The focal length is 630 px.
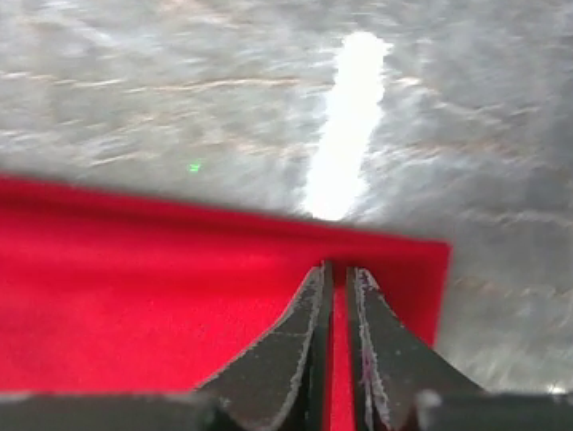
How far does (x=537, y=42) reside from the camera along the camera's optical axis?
12.6 centimetres

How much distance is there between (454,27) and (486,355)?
0.078 meters

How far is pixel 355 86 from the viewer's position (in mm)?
146

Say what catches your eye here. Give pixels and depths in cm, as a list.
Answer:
- napkin [80, 292]: 20.0 cm

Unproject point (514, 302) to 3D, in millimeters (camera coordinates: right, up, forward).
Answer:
(54, -21, 143)

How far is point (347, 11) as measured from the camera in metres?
0.142

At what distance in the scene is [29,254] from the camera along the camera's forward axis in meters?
0.204

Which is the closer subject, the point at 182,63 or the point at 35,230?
the point at 182,63

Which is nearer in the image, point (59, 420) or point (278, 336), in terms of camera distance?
point (59, 420)

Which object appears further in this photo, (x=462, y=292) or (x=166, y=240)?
(x=166, y=240)

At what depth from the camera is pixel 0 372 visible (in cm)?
22.7

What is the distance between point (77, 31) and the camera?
0.575 ft

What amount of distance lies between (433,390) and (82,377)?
0.518 ft

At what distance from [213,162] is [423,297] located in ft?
0.214

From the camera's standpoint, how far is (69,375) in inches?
8.38

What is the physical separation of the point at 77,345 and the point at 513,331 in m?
0.136

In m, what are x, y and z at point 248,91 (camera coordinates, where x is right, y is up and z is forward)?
(-0.009, 0.031, 0.158)

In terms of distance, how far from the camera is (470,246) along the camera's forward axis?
0.144 m
